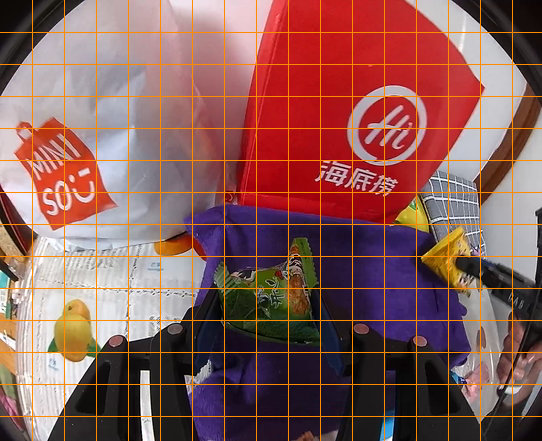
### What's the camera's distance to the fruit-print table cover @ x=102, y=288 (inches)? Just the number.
6.0

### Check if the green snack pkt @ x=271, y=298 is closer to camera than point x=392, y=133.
yep

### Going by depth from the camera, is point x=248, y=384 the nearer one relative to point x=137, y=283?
yep

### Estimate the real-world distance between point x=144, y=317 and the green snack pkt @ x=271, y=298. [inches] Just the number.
5.1

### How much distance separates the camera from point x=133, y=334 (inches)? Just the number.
5.5

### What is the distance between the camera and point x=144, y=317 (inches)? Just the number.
6.0

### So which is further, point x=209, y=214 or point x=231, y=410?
point x=209, y=214

